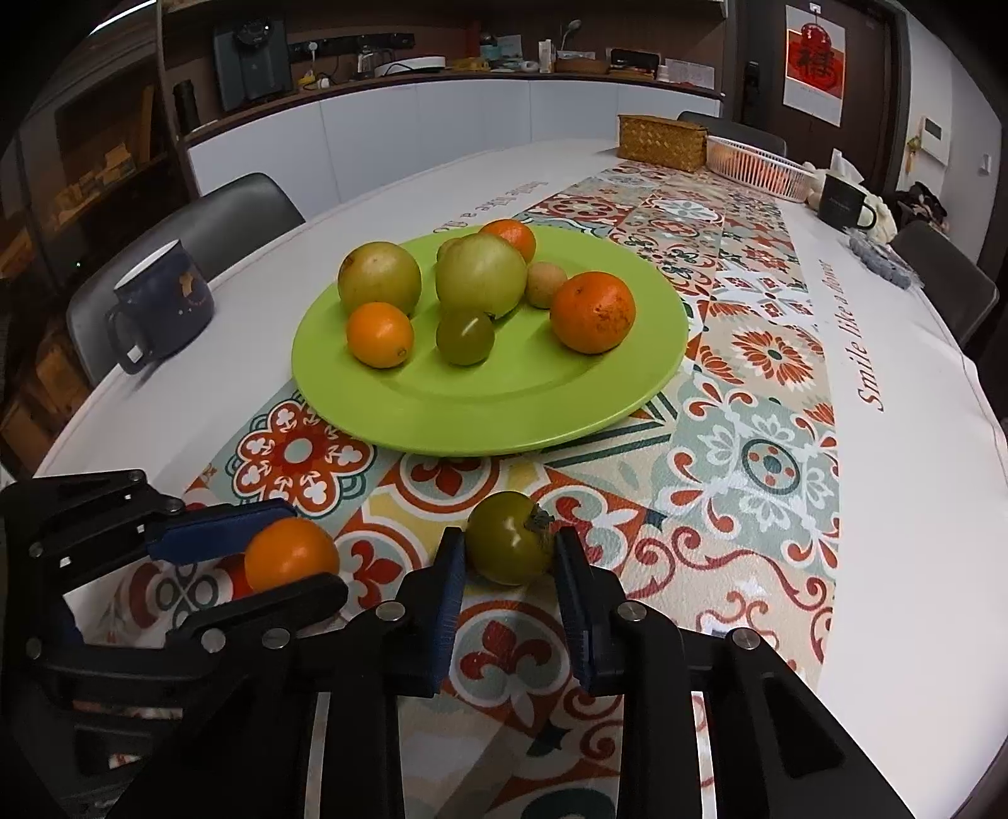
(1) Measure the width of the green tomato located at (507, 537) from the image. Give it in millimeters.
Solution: Around 27 mm across.
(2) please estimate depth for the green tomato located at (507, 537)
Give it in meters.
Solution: Maybe 0.110 m.
